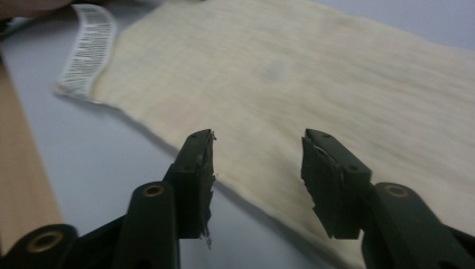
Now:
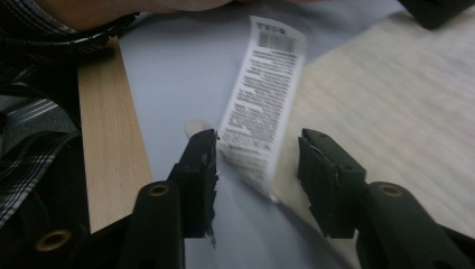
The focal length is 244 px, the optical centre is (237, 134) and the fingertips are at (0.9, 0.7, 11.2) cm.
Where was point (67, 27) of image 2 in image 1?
out of view
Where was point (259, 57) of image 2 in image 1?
[89, 31]
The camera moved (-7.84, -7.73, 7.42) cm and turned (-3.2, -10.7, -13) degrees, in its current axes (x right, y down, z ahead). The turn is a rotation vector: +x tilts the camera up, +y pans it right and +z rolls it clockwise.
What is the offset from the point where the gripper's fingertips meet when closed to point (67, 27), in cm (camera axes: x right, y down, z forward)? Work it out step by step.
Match in image 1: out of view, so can't triangulate
Depth by eye ~ 16.9 cm
Right of the camera = (x - centre x) * depth / focal length = (67 - 237) * 16.9 / 244 = -11.8 cm
Down from the camera = (y - centre y) * depth / focal length = (27 - 134) * 16.9 / 244 = -7.4 cm
Offset = (right, down, depth) - fingertips = (-11.8, -7.4, 16.9) - (0.9, 0.7, 11.2) = (-12.7, -8.1, 5.7) cm
Would the fingertips close on that exact spot? no
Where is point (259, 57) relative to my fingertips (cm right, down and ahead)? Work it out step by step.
Match in image 1: (89, 31)
Lens distortion: small
Without the rotation = (89, 31) rotated by (3.2, 10.7, 13) degrees = (168, -1)
Parallax in x = 168 - 259 = -91 px
Pixels from centre = 168 - 237 = -69 px
Depth = (focal length * move right - pixels from centre * move ahead) / parallax = (244 * (-7.84) - (-69) * 7.42) / (-91) = (-1912.96 - (-511.98)) / (-91) = -1400.98 / (-91) = 15.4 cm
Right of the camera = (x - centre x) * depth / focal length = (259 - 237) * 15.4 / 244 = 1.4 cm
Down from the camera = (y - centre y) * depth / focal length = (57 - 134) * 15.4 / 244 = -4.9 cm
Offset = (right, down, depth) - fingertips = (1.4, -4.9, 15.4) - (0.9, 0.7, 11.2) = (0.5, -5.6, 4.2) cm
Would the fingertips close on that exact spot? no
